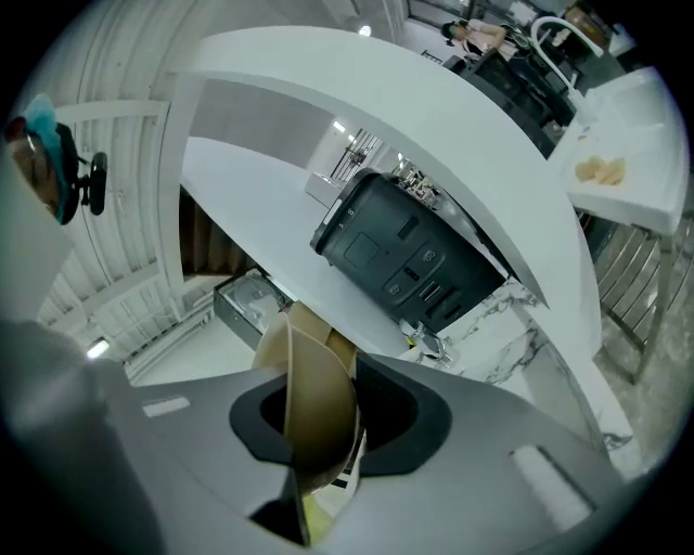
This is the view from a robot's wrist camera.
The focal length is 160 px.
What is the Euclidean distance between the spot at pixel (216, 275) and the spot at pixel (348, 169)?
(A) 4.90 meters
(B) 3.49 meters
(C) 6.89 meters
(A) 4.90 meters
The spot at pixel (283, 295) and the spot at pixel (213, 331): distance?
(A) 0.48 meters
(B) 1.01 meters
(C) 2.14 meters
(C) 2.14 meters
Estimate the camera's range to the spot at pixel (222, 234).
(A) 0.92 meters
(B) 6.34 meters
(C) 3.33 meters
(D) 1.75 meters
(D) 1.75 meters
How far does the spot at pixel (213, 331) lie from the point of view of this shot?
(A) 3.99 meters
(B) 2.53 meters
(B) 2.53 meters
